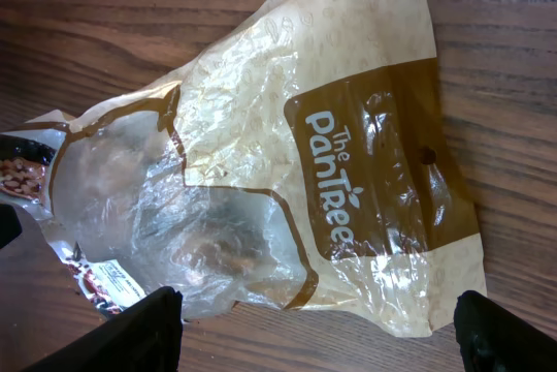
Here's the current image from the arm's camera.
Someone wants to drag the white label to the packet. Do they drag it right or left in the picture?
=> right
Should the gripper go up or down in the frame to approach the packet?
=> up
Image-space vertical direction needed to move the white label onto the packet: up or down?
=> up
